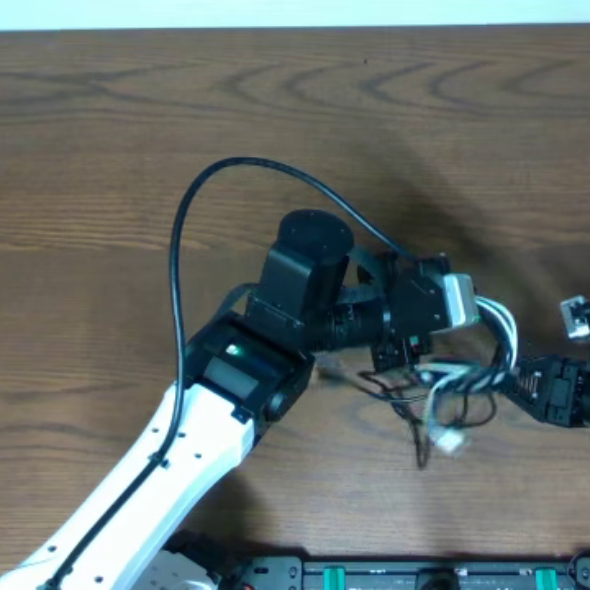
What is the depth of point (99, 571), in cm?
43.6
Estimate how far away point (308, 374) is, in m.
0.572
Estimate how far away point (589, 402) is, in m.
0.715
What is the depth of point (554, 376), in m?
0.724
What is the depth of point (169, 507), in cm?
47.3
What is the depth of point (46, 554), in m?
0.437
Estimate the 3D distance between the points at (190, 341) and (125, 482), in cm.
12.0
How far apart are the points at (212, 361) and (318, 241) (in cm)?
11.4
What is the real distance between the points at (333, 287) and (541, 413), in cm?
28.0
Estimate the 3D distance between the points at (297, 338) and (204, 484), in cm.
12.2
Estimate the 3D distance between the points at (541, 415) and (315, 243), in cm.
31.6
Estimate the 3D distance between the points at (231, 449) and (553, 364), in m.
0.347
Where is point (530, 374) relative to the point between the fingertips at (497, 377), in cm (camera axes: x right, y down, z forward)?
3.5, -0.3, 0.0
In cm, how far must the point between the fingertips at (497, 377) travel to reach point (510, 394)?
3.9
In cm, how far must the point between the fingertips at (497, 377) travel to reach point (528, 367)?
5.4
